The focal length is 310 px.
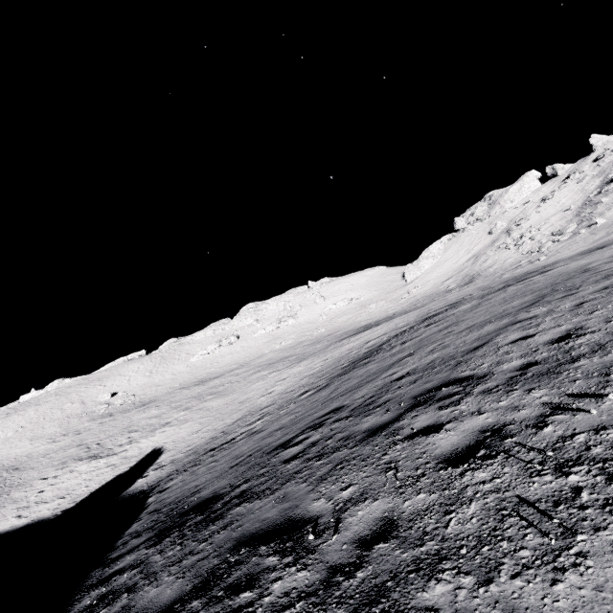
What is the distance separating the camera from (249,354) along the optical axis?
6656 cm

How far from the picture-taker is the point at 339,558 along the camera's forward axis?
108 inches

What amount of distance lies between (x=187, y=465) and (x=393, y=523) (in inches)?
739

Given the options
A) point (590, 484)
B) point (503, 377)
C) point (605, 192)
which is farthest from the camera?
point (605, 192)

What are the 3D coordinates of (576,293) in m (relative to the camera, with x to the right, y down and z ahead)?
(8.12, -0.39, 9.23)

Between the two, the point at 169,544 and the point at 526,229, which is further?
the point at 526,229

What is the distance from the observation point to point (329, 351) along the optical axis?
3494 centimetres

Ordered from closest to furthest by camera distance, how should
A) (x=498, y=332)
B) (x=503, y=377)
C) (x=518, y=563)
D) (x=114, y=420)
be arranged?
(x=518, y=563)
(x=503, y=377)
(x=498, y=332)
(x=114, y=420)

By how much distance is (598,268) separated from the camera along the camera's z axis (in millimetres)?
12750

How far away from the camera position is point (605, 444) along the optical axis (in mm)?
2646

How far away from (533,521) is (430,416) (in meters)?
2.73

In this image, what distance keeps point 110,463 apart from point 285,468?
3280cm

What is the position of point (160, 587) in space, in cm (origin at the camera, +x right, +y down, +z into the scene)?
(-180, 347, 378)

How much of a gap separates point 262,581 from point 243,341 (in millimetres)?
74728

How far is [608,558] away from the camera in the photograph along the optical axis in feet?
5.76

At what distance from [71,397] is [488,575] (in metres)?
79.1

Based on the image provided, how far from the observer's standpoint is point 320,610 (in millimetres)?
2271

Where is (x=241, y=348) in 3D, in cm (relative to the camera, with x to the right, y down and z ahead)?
(-1523, 981, 7219)

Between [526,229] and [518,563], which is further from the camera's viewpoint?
[526,229]

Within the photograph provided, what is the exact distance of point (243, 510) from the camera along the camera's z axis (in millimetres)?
4973

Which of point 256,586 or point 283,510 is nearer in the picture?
point 256,586

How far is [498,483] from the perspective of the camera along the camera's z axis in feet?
9.11

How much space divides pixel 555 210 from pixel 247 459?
58.4 m
